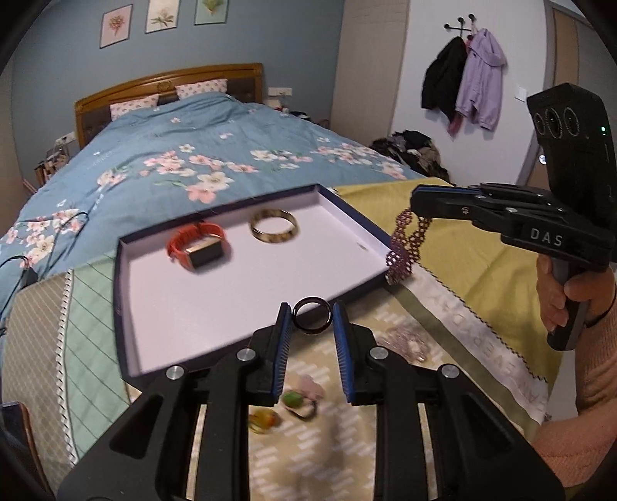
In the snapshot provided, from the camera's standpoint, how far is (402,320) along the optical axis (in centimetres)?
21.6

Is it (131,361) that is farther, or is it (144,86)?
(144,86)

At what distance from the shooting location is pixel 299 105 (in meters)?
2.196

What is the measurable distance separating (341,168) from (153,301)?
2.160ft

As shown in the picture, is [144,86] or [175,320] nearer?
[175,320]

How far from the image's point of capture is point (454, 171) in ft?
4.731

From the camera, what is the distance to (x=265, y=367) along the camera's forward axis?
7.6 cm

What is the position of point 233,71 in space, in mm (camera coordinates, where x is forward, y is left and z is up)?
(1585, 690, 1571)

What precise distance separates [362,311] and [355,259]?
2.88 inches

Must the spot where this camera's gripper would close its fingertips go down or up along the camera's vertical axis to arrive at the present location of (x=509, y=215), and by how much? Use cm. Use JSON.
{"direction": "up", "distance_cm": 5.2}

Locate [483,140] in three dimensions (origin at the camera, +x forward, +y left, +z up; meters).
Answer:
(1.143, -1.145, 0.717)

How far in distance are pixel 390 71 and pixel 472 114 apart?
0.865m

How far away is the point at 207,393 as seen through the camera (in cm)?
6.3

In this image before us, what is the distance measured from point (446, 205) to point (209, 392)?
158 millimetres

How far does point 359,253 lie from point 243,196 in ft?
1.057

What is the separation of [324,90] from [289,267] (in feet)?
8.624

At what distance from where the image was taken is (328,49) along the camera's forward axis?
187.3 cm

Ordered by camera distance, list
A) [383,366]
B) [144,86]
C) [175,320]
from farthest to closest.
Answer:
[144,86] > [175,320] > [383,366]

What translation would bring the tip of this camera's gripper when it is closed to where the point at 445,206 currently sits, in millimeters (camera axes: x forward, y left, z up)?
(4, -87, 62)

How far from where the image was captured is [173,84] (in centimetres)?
138.4

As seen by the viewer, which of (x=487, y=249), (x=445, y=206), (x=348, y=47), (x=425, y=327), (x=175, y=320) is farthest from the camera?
(x=348, y=47)

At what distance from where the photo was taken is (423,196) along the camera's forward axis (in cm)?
14.4

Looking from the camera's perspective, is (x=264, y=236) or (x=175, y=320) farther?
(x=264, y=236)

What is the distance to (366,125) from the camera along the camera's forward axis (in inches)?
80.56

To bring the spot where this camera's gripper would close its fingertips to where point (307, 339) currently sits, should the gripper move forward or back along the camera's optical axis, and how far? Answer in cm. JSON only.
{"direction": "forward", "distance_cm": 6.4}

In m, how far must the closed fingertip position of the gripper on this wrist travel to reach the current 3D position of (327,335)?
0.081

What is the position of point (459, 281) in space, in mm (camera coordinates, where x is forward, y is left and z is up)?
(262, -192, -43)
